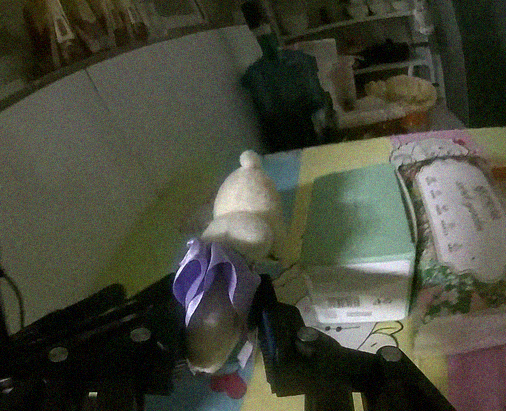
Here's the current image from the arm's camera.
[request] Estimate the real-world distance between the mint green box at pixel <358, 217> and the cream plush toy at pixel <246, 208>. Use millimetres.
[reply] 73 millimetres
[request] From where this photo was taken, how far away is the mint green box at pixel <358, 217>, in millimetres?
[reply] 155 millimetres
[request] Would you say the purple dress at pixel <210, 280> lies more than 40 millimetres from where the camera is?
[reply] Yes
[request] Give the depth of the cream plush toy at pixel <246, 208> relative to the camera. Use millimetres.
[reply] 125 millimetres
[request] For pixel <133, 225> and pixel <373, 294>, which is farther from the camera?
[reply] Pixel <133, 225>
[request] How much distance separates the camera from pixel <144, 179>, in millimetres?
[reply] 439 millimetres
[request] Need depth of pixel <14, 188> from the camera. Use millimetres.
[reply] 230 millimetres
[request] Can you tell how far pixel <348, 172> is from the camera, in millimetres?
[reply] 194 millimetres
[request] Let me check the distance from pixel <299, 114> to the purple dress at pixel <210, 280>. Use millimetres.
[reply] 888 millimetres
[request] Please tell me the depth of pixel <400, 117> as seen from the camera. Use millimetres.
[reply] 790 millimetres
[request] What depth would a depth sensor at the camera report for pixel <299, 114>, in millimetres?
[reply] 895 millimetres
